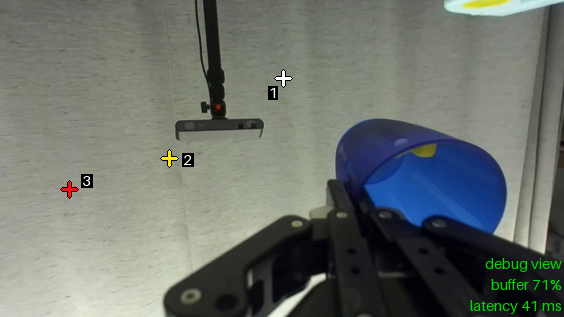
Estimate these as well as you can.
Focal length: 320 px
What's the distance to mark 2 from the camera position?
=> around 110.7 cm
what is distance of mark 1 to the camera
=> around 115.5 cm
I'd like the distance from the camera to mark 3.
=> around 104.4 cm
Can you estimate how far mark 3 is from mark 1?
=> around 79.9 cm
